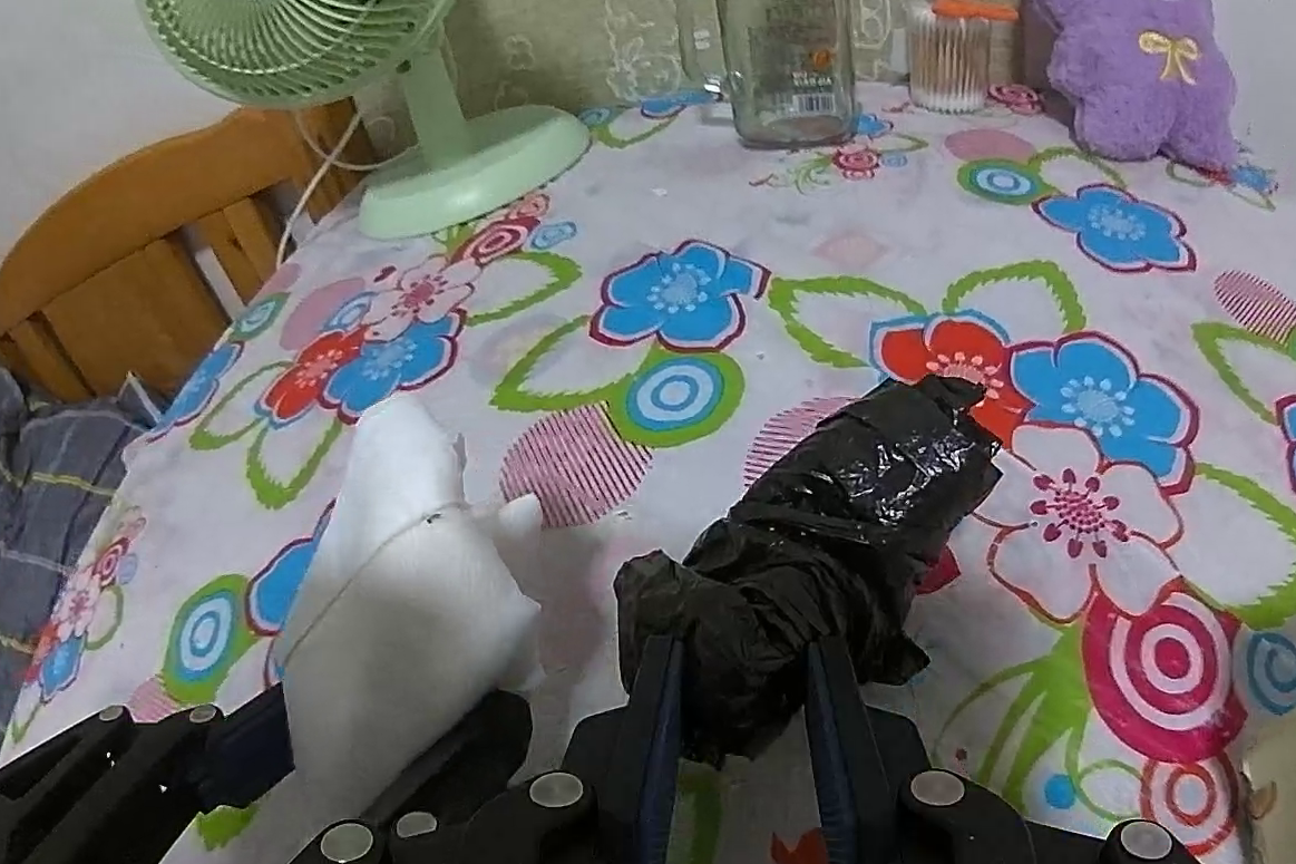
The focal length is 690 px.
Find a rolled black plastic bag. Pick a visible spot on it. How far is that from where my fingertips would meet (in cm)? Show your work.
Where the fingertips would meet: at (747, 675), depth ≈ 12.9 cm
Rolled black plastic bag: at (838, 525), depth ≈ 14.2 cm
Forward = object depth − fingertip depth = 14.2 − 12.9 = 1.3 cm
Right of the fingertips ≈ 1.9 cm
Down from the fingertips ≈ -2.8 cm
Distance = √(forward² + right² + down²) = √(1.3² + 1.9² + (-2.8)²) = 3.6 cm
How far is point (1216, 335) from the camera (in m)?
0.234
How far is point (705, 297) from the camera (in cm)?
28.3
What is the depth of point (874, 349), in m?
0.247
